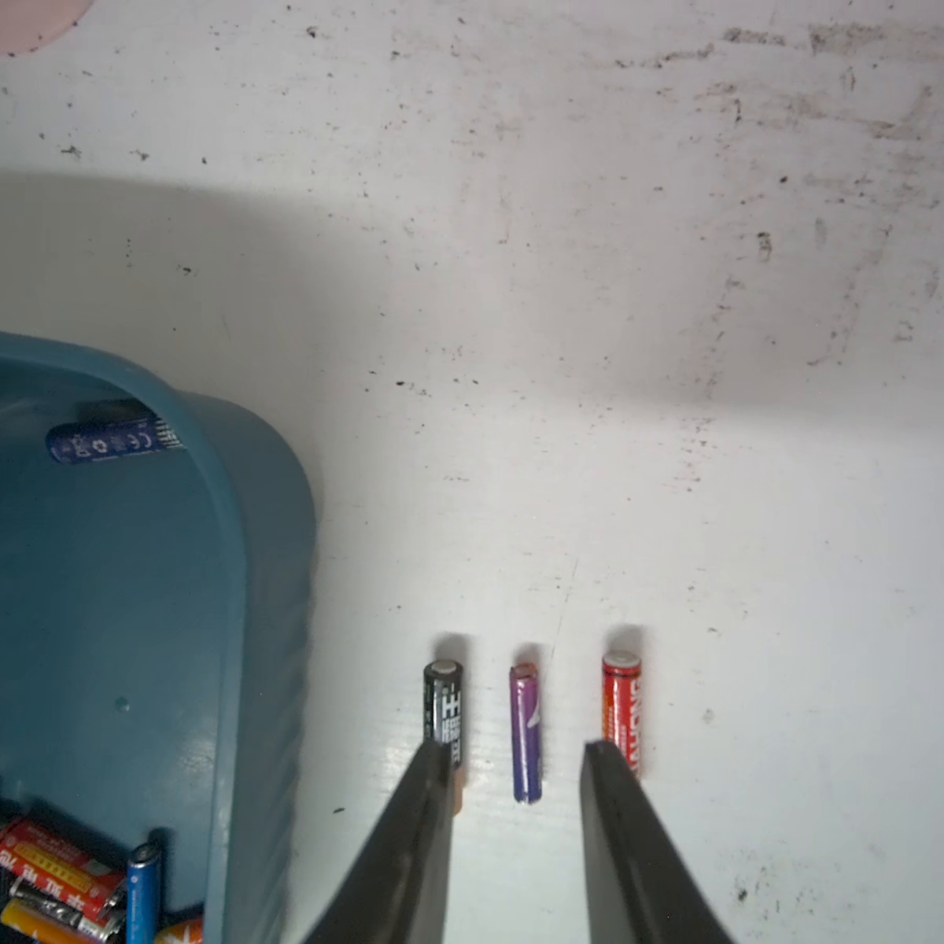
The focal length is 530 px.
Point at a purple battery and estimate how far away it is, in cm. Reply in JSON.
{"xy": [521, 676], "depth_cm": 18.1}
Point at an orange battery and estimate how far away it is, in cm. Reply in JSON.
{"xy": [18, 916], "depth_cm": 19.9}
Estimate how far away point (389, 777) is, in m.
0.197
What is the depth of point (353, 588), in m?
0.192
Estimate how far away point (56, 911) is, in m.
0.198
